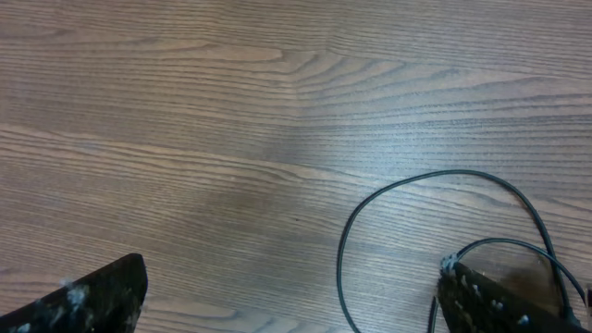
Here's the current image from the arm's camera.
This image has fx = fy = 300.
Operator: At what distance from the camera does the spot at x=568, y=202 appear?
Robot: about 29.4 cm
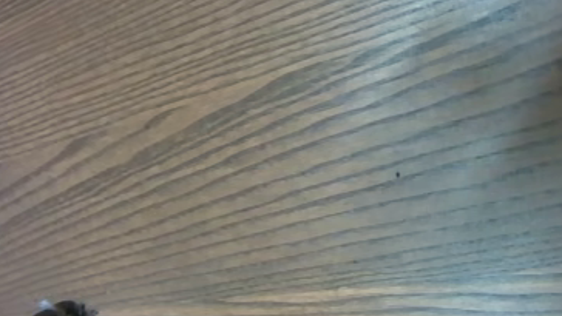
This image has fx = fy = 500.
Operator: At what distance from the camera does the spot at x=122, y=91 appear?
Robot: about 30.3 cm
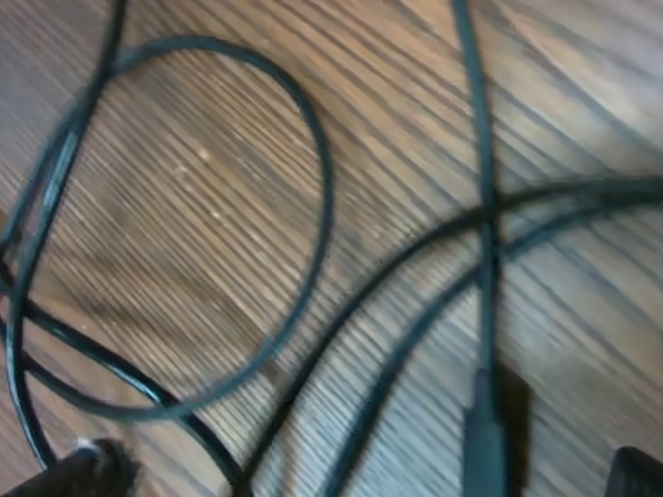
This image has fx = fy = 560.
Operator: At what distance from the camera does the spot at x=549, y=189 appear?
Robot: about 13.8 cm
